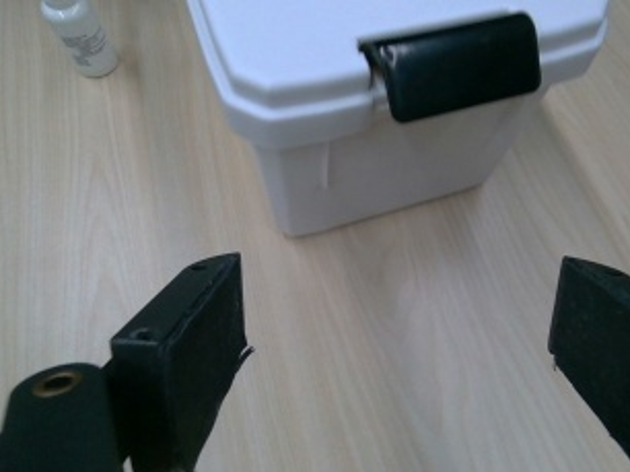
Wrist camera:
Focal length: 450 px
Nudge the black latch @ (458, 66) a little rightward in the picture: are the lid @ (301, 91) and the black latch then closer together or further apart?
further apart
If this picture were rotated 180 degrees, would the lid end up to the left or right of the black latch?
right
